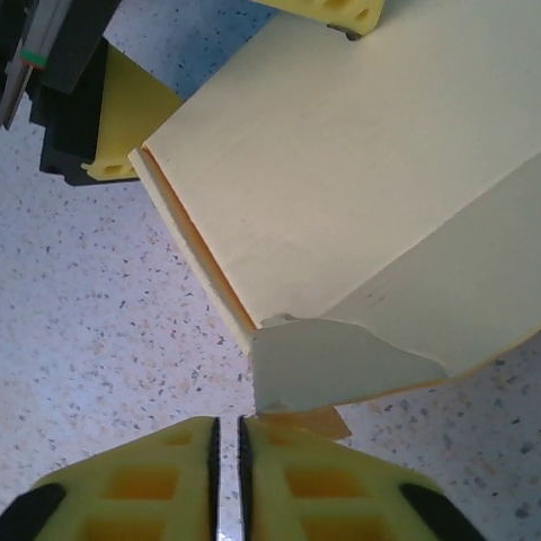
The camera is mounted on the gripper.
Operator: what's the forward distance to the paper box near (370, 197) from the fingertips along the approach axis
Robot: 1.9 in
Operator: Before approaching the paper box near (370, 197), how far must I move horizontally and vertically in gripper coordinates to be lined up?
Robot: 1.5 in right; 1.5 in up
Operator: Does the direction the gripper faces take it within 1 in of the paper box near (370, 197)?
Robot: no
